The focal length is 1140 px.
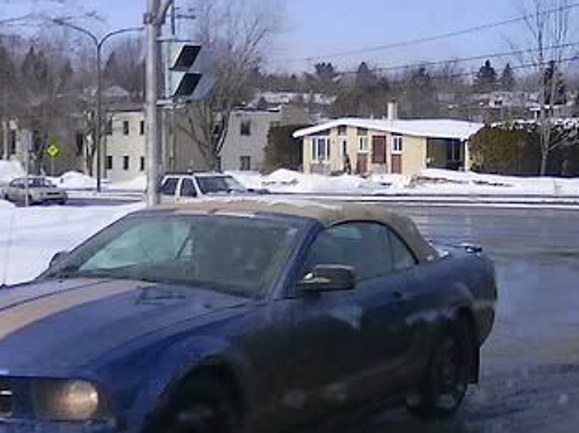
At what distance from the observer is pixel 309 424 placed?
6.11m

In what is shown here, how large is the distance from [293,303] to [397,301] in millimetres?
1108

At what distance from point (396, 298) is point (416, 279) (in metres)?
0.39

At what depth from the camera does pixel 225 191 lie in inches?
1149

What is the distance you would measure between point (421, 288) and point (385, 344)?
2.12 feet

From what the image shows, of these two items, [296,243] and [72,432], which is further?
[296,243]

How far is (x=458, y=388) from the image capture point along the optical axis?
7687 millimetres

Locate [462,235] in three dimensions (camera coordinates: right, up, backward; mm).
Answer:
(3750, -419, -24592)

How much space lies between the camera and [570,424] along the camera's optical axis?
7422 mm

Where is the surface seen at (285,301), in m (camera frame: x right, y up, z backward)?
(-0.02, -0.45, -5.99)

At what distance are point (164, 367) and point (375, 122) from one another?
69225 mm

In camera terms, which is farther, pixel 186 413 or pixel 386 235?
pixel 386 235

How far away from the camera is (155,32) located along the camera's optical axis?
606 inches

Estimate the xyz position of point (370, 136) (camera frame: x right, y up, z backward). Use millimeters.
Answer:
(5171, 5106, -72702)

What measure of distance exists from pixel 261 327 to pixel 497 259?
45.8 ft

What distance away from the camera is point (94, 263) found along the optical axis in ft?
22.0

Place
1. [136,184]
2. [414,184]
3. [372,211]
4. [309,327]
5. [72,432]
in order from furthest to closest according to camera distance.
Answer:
1. [136,184]
2. [414,184]
3. [372,211]
4. [309,327]
5. [72,432]

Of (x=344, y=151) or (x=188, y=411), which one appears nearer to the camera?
(x=188, y=411)

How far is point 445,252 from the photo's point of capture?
26.5ft

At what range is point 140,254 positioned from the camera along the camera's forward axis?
6662mm

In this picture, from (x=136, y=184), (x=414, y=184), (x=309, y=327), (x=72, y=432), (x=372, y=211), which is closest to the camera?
(x=72, y=432)

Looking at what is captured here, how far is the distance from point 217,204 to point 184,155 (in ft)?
238

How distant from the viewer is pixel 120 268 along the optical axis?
6.55 meters
